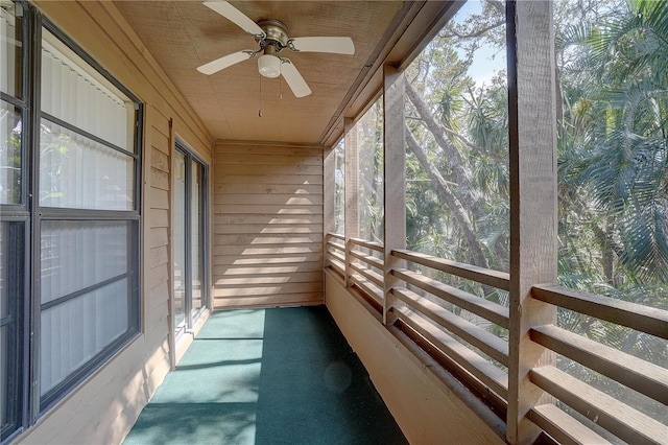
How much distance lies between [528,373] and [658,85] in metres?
1.06

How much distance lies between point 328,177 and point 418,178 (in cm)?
128

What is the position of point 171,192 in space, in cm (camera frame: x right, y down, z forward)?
(-136, -25, 263)

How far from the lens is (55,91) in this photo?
1330 mm

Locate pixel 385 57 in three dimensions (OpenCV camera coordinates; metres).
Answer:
(0.34, -1.09, 2.09)

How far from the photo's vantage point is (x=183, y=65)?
2.25 meters

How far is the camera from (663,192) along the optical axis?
3.42 feet

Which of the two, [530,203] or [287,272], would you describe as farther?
[287,272]

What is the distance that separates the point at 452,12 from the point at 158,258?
2.46m

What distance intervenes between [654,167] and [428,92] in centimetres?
346

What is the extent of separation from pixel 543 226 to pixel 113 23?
7.37 ft

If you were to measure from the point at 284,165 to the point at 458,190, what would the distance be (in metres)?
2.42

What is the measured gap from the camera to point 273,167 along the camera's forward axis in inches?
175

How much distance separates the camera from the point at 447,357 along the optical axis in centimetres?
161

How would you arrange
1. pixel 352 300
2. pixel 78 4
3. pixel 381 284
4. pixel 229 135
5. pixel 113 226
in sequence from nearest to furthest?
pixel 78 4, pixel 113 226, pixel 381 284, pixel 352 300, pixel 229 135

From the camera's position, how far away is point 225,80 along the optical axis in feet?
8.18

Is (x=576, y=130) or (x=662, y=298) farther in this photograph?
(x=576, y=130)

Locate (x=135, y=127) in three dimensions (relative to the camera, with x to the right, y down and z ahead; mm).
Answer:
(-1289, -613, 2039)

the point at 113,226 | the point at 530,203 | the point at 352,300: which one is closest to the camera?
the point at 530,203

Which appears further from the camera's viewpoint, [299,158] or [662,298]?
[299,158]

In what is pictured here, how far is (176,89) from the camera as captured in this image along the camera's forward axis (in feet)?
8.73

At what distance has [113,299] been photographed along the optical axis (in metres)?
1.79

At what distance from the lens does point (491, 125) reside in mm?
2424
